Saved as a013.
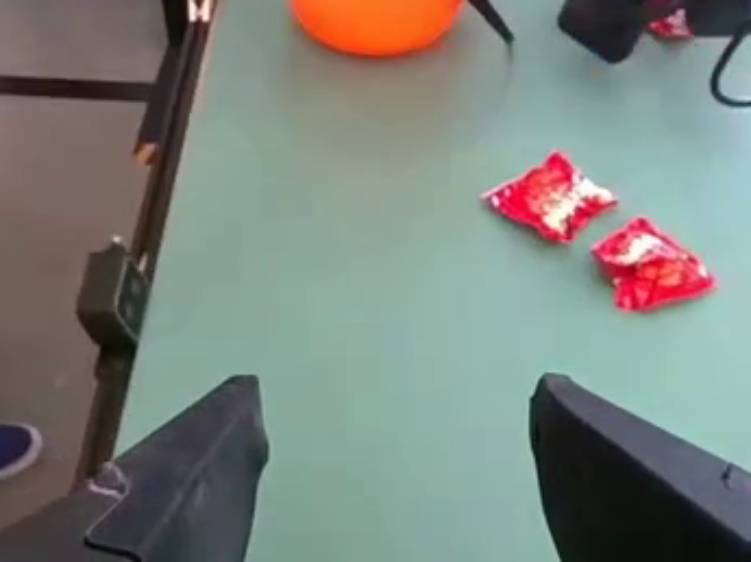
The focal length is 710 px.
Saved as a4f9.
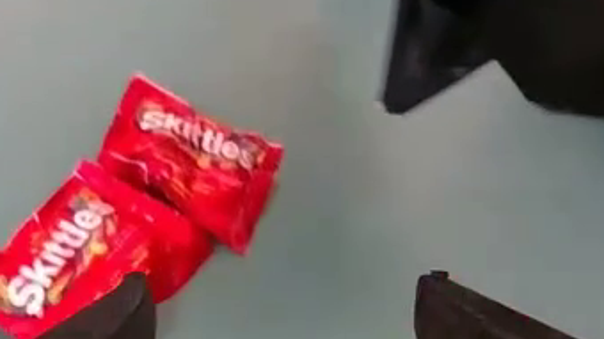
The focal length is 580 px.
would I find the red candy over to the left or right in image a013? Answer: right
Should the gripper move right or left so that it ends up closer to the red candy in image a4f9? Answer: left
